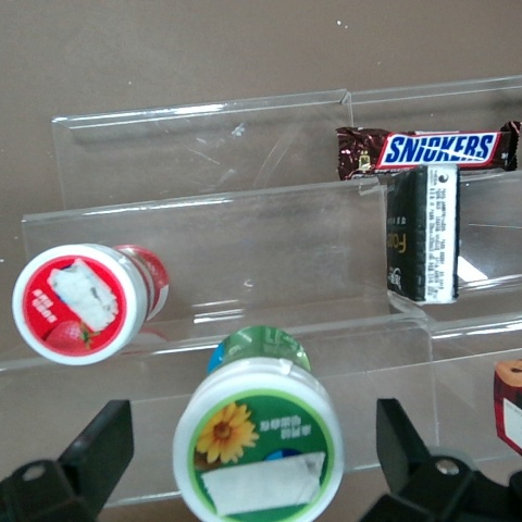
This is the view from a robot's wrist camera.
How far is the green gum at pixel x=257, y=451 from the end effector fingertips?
2.8 centimetres
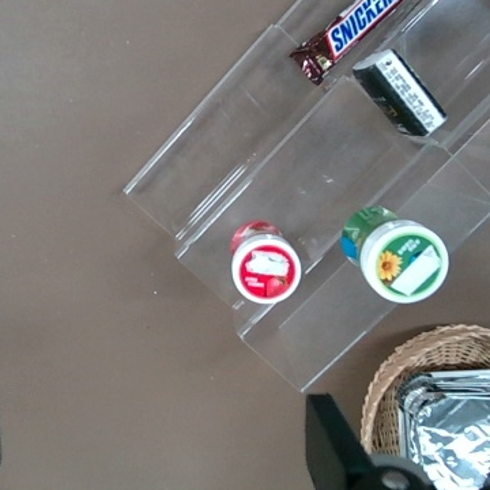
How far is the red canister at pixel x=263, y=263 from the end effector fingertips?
27.0 centimetres
